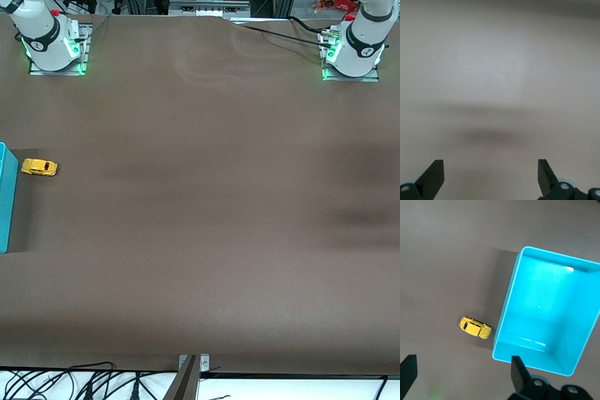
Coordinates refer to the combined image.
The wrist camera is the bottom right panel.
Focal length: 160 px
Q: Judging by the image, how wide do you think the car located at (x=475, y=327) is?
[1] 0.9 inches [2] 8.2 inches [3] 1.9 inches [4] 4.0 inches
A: 3
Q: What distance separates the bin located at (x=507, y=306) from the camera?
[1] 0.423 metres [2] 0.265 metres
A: 1
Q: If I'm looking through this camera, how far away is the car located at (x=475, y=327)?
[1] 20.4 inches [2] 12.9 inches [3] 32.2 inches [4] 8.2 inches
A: 1
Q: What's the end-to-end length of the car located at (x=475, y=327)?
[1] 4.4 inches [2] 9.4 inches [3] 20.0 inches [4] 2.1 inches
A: 1
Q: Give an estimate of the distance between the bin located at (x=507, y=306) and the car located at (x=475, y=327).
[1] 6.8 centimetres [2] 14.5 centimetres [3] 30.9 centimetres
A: 2
